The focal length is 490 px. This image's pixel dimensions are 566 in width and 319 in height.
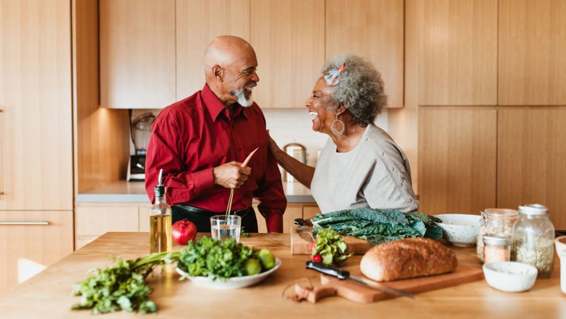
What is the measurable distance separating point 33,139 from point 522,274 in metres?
2.91

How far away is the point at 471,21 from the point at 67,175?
108 inches

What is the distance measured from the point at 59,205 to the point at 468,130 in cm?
265

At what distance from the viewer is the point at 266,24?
3.38 metres

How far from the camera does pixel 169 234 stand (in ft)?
4.89

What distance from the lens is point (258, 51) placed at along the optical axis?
3393 mm

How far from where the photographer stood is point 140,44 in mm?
3390

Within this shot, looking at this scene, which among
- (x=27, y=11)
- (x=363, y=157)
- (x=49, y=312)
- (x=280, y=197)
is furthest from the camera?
(x=27, y=11)

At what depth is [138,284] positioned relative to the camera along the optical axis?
3.79 ft

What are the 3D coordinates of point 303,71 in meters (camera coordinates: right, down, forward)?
(0.14, -0.62, 3.42)

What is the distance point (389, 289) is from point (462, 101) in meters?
2.22

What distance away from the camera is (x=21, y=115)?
10.1 feet

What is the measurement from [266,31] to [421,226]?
219cm

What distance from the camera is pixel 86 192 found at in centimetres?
321

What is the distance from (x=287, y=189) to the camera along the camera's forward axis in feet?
11.1

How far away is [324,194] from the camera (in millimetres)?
2328

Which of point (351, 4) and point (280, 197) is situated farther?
point (351, 4)

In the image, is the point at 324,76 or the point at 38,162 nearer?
the point at 324,76

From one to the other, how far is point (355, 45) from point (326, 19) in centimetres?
27

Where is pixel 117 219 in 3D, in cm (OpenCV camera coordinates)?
(-107, 38, 316)

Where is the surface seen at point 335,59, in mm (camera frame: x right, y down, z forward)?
(252, -476, 2330)

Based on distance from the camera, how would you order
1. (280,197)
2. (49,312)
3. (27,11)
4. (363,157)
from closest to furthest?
(49,312), (363,157), (280,197), (27,11)

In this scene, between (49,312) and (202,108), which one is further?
(202,108)
